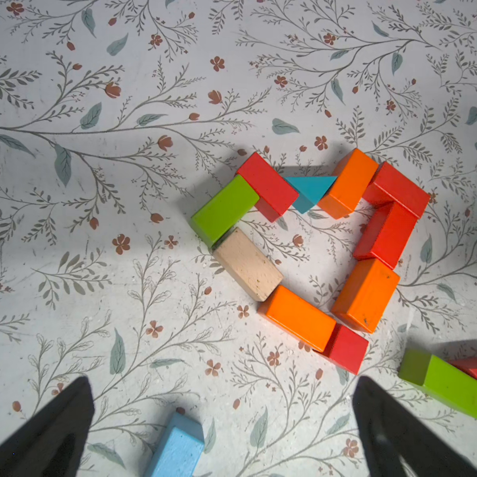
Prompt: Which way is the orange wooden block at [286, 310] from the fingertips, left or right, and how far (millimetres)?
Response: right 56

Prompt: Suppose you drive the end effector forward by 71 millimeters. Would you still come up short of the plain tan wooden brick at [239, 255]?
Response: yep

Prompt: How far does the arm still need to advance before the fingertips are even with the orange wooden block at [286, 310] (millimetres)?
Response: 118

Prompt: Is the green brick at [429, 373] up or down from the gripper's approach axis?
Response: down

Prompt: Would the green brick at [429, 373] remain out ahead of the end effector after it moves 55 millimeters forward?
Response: yep

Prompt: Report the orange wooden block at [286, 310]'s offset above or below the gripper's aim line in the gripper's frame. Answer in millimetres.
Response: down 69

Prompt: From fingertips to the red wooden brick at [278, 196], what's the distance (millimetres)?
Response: 186

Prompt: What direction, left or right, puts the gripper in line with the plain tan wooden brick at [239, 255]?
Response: right

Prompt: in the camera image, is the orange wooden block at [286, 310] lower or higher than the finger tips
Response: higher

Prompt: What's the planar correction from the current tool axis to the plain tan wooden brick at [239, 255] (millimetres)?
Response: right 15, down 31

